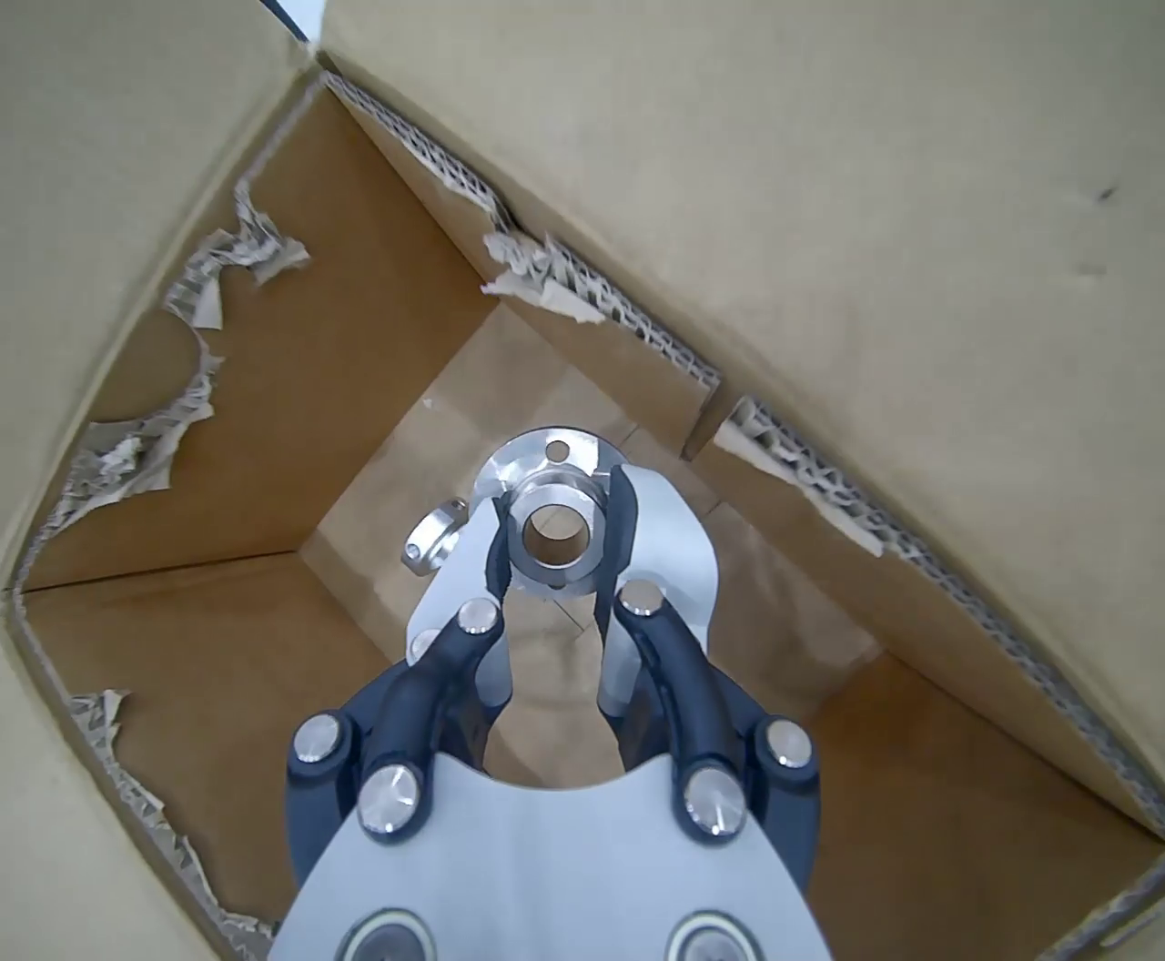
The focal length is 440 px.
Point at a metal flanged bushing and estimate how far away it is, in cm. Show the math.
Location: (548, 479)
Endpoints: (522, 587), (560, 428)
Span in pixels = √((560 − 522)² + (587 − 428)²) = 163 px
Real span ≈ 4.7 cm
Distance from the camera = focal length × real span / span in pixels = 440 × 4.7 / 163 = 12.7 cm
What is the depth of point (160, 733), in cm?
17.0
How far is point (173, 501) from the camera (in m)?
0.182
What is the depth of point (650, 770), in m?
0.061
